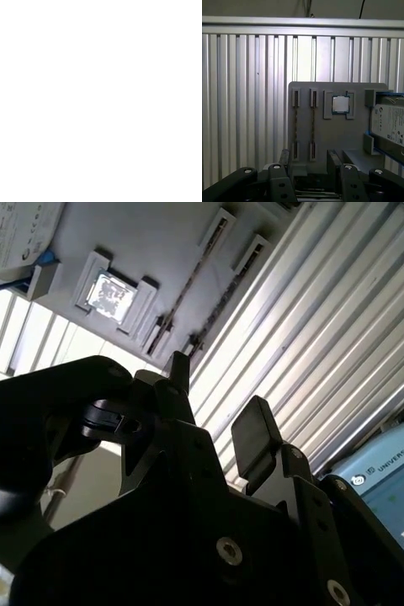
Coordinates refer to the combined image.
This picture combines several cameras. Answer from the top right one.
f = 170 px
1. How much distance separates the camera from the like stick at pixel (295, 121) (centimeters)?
In camera coordinates, the like stick at pixel (295, 121) has a depth of 34.5 centimetres.
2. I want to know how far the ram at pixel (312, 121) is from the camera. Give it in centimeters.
The ram at pixel (312, 121) appears at a camera distance of 34.6 centimetres.
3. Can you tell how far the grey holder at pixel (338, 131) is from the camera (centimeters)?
From the viewpoint of this photo, the grey holder at pixel (338, 131) is 35.2 centimetres away.
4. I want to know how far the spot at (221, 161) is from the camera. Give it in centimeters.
From the viewpoint of this photo, the spot at (221, 161) is 34.8 centimetres away.
